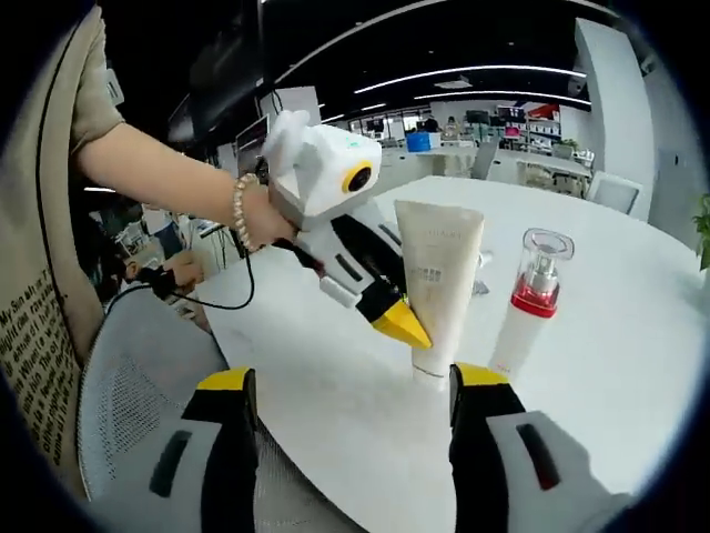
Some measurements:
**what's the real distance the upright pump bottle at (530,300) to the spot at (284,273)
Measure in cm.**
approx. 45 cm

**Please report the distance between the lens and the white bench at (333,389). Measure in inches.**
approx. 9 in

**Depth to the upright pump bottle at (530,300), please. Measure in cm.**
approx. 12 cm

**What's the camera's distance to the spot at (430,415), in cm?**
approx. 18 cm

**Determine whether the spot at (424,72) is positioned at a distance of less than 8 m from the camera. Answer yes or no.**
yes

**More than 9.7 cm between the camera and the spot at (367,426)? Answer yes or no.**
yes

